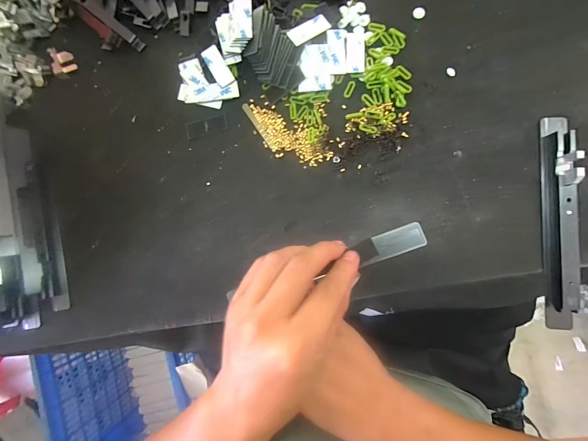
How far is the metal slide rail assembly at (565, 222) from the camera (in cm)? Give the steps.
Opposite edges: (561, 116), (561, 330)
Actual span ≈ 20.6 cm
Span in pixels = 330 - 116 = 214 px
Focal length ≈ 260 px
Depth = focal length · actual span / span in pixels = 260 · 20.6 / 214 = 25.0 cm
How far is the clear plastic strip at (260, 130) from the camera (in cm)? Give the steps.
Opposite edges: (243, 103), (274, 150)
Actual span ≈ 6.6 cm
Span in pixels = √((274 - 243)² + (150 - 103)²) = 56 px
Depth = focal length · actual span / span in pixels = 260 · 6.6 / 56 = 30.6 cm
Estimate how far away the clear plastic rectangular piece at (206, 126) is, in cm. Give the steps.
Opposite edges: (185, 132), (227, 121)
Actual span ≈ 5.2 cm
Span in pixels = √((227 - 185)² + (132 - 121)²) = 43 px
Depth = focal length · actual span / span in pixels = 260 · 5.2 / 43 = 31.4 cm
